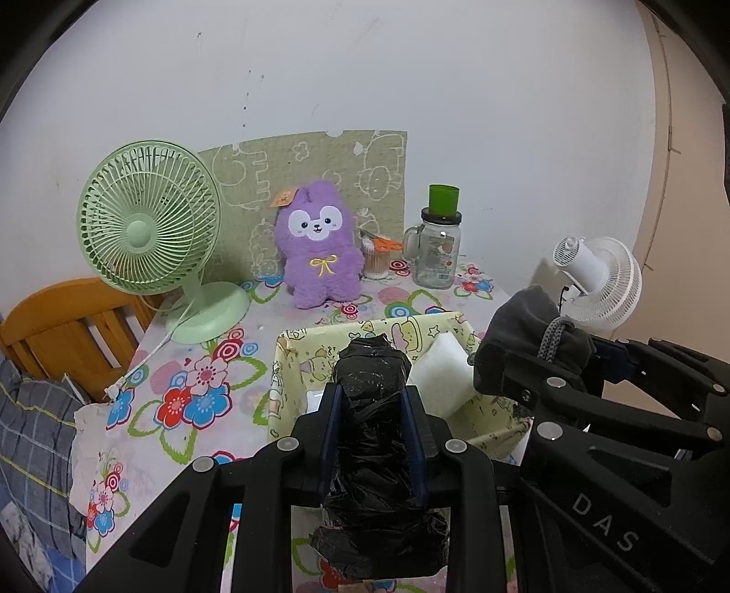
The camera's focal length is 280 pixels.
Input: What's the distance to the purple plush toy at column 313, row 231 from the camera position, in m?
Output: 0.43m, roughly.
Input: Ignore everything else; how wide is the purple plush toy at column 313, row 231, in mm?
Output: The purple plush toy at column 313, row 231: about 119mm.
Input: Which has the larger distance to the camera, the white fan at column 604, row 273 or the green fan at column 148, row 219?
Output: The white fan is farther.
